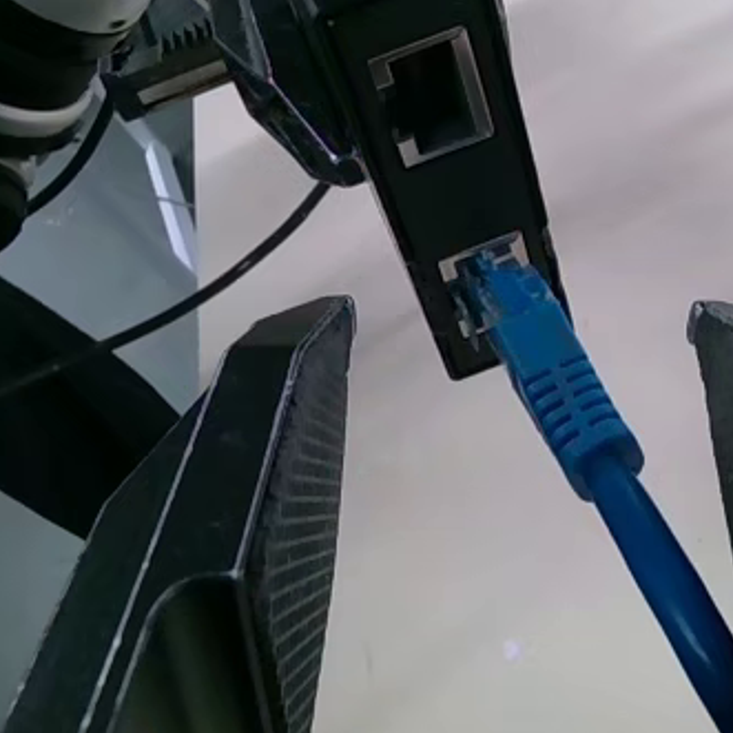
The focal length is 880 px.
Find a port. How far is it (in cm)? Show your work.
Position in the image: (426, 80)
Opposite edges: (415, 42), (453, 150)
Span in pixels = √((453 - 415)² + (150 - 42)²) = 114 px
True span ≈ 1.5 cm
Depth = focal length × true span / span in pixels = 880 × 1.5 / 114 = 11.6 cm
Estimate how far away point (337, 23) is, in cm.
10.3
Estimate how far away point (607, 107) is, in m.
0.355
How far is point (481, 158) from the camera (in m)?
0.114
